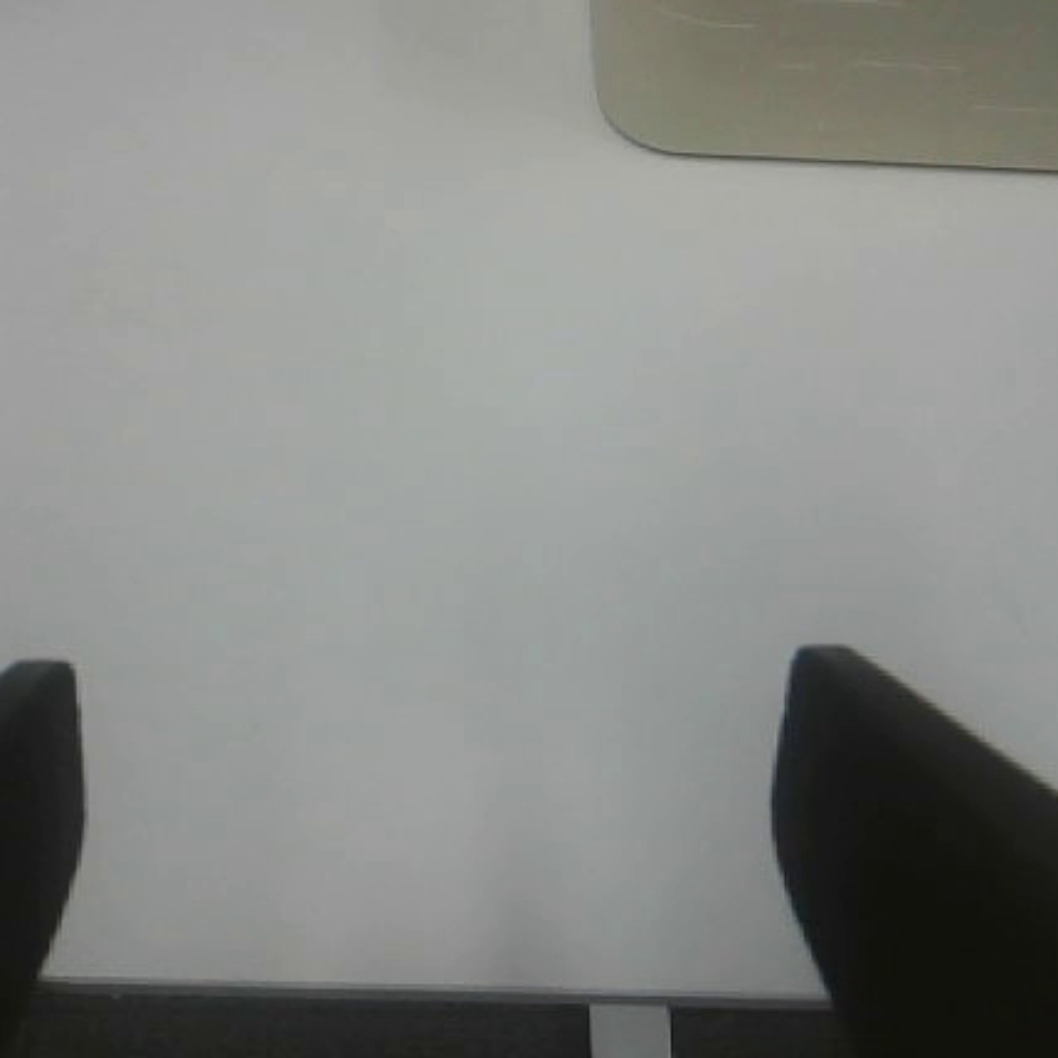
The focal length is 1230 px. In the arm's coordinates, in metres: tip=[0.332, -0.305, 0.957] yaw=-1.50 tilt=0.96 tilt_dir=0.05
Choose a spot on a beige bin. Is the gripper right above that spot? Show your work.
Beige bin: pixel (963, 20)
Where the gripper would land: below the image
Error right in the image ~ 0.190 m
Error up in the image ~ 0.303 m
Image right, in the arm's axes = (cos(yaw), sin(yaw)) = (cos(-1.50), sin(-1.50)) = (0.071, -0.997)
Image up, in the arm's axes = (-sin(yaw), cos(yaw)) = (0.997, 0.071)
Move = error right * image right + error up * image up = 0.190 * (0.071, -0.997) + 0.303 * (0.997, 0.071) = (0.316, -0.168) m
Target = tip + move = (0.332, -0.305) + (0.316, -0.168) = (0.648, -0.473) m
Distance to move = sqrt(0.316**2 + (-0.168)**2) = 0.358 m
Lined up (within 0.02 m)? 0.358 >= 0.02, so no
